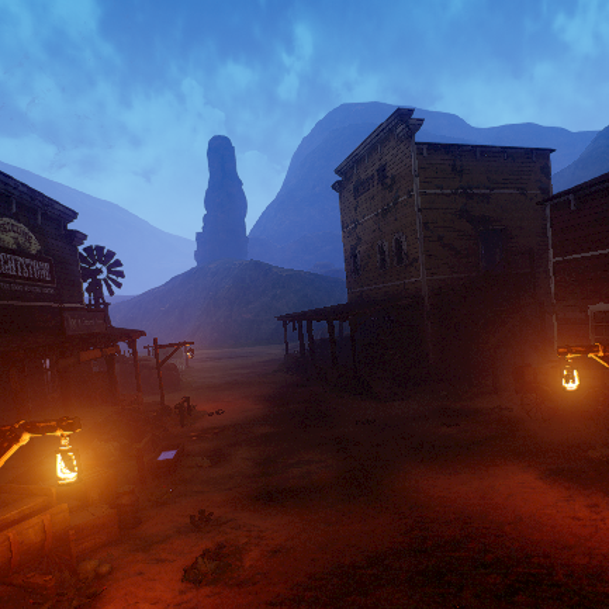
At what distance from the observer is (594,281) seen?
546 inches

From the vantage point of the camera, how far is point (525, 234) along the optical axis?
2218 centimetres

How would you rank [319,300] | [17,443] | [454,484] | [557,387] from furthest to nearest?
[319,300] → [557,387] → [454,484] → [17,443]

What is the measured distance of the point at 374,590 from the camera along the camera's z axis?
6053 mm

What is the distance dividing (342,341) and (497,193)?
1596 cm

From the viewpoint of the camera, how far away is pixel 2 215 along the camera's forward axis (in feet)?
49.7

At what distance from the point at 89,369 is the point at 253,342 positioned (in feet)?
135

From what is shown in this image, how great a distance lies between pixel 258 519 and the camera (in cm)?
875

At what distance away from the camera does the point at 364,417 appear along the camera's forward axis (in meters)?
15.8

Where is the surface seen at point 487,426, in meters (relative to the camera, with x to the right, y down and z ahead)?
(5.58, 3.73, 12.94)

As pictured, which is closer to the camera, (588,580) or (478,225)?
(588,580)

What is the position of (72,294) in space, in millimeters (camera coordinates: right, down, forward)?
(-9356, -311, 19584)

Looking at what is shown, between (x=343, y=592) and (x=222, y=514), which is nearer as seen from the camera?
(x=343, y=592)

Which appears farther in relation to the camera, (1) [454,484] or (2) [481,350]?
(2) [481,350]

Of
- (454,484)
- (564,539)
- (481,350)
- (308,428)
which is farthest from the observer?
(481,350)

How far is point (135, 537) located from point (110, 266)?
19.7 metres

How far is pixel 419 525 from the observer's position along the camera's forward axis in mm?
7675

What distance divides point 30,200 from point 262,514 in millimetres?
13707

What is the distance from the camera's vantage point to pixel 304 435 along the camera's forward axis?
14400mm

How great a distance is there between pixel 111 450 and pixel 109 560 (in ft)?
20.0

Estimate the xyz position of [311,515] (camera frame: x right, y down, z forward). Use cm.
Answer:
(17, 417, 862)

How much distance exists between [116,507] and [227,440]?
5772mm

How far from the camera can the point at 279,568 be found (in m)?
6.94
